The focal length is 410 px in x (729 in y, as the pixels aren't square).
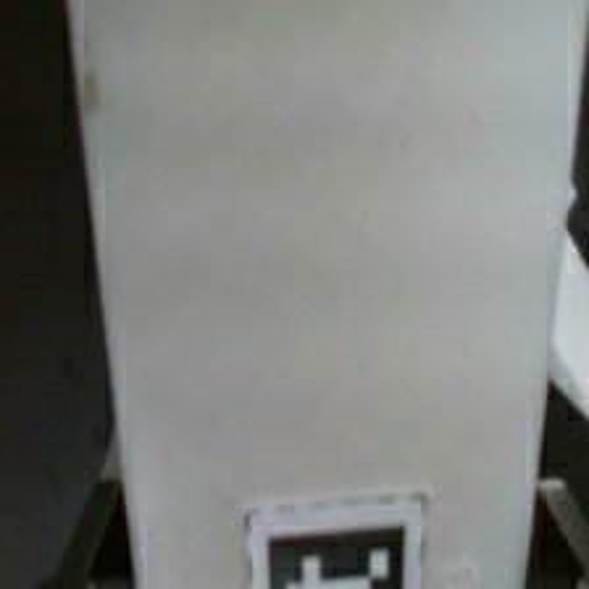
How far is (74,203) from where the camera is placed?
0.21 meters

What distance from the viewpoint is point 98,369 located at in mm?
226

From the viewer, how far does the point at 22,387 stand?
22.2 centimetres

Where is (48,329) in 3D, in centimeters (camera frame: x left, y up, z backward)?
(13.1, -1.2, -21.8)

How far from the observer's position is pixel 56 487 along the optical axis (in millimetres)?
235

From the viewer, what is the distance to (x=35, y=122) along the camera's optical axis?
0.655 ft

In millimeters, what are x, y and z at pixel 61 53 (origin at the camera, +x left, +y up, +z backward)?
(111, 62, -196)

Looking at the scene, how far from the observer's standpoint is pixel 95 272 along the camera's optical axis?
0.22m

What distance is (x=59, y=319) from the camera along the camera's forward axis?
0.22 metres

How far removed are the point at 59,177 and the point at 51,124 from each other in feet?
0.05

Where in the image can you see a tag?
[337, 553]

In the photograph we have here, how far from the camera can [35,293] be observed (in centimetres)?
21.4

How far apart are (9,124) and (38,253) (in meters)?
0.04

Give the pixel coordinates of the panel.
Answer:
(316, 264)

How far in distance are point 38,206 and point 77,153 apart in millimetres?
25

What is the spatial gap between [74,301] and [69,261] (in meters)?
0.01
